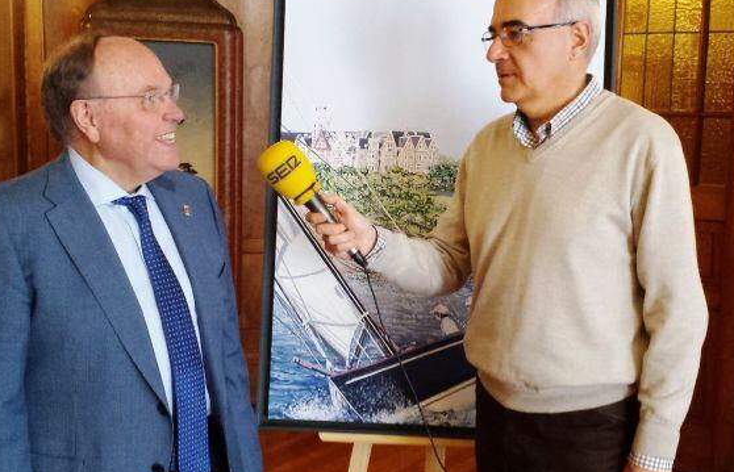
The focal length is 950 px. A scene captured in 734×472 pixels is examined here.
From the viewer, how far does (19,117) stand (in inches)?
176

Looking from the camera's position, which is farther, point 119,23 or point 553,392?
point 119,23

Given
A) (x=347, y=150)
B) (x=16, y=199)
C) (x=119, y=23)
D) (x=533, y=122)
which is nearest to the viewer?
(x=16, y=199)

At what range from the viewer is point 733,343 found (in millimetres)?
3768

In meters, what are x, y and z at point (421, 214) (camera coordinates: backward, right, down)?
(-2.39, 0.14, -0.05)

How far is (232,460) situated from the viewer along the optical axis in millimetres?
1877

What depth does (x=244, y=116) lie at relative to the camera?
4.65m

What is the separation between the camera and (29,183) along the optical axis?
1.71 meters

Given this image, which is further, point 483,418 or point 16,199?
point 483,418

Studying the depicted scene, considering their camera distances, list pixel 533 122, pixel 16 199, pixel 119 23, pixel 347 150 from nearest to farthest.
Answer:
pixel 16 199, pixel 533 122, pixel 347 150, pixel 119 23

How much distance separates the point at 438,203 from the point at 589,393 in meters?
0.71

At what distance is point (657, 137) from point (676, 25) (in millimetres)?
2509

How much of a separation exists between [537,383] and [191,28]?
2.83 meters

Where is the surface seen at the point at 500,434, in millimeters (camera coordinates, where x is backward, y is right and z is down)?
(-1974, 274, 409)

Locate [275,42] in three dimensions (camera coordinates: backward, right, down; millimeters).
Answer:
(-2401, -231, -487)

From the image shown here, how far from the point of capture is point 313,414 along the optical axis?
2408 millimetres

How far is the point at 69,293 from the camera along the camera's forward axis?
164cm

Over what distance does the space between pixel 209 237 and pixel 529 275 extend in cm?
66

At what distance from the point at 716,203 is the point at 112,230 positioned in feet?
9.53

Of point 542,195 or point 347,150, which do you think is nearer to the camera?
point 542,195

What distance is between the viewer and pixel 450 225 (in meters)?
2.20

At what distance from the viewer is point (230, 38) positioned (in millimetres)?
4239

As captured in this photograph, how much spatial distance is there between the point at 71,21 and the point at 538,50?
3.21m
